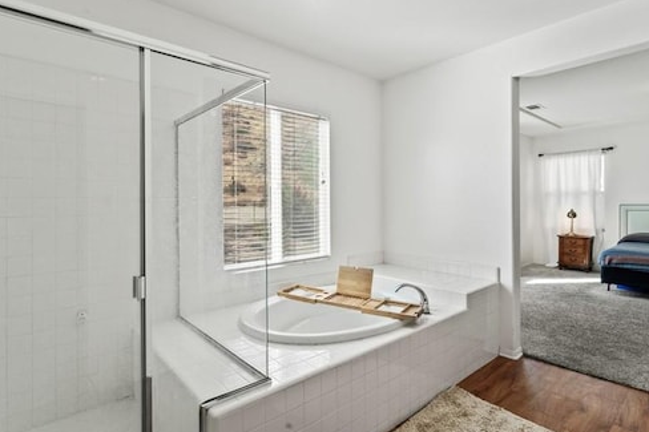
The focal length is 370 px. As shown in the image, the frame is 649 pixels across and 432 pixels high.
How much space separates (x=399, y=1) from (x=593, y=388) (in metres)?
2.76

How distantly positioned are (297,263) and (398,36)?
75.7 inches

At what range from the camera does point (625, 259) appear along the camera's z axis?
16.0ft

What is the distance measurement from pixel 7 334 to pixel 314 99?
2.56m

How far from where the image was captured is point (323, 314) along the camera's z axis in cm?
290

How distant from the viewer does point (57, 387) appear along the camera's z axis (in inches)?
63.0

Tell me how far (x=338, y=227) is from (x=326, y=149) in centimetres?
71

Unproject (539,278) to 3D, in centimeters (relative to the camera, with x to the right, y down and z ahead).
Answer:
(328, 97, 591)

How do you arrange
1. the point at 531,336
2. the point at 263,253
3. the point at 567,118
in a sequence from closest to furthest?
the point at 263,253
the point at 531,336
the point at 567,118

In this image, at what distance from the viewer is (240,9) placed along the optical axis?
2.31m

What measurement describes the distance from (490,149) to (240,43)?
2100mm

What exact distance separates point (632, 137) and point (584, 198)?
45.6 inches

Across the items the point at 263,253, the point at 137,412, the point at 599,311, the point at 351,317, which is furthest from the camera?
the point at 599,311

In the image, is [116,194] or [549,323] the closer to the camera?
[116,194]

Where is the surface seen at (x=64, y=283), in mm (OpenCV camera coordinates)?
(-1236, 322, 1648)

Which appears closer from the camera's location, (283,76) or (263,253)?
(263,253)

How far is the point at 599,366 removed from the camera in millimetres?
2804

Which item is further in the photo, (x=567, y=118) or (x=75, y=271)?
(x=567, y=118)

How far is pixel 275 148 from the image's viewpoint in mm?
2793

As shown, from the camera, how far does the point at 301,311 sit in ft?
9.24

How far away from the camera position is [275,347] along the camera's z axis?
194 centimetres

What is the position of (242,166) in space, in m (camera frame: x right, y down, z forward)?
(-0.43, -0.26, 1.87)

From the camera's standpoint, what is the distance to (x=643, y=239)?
5.53 meters
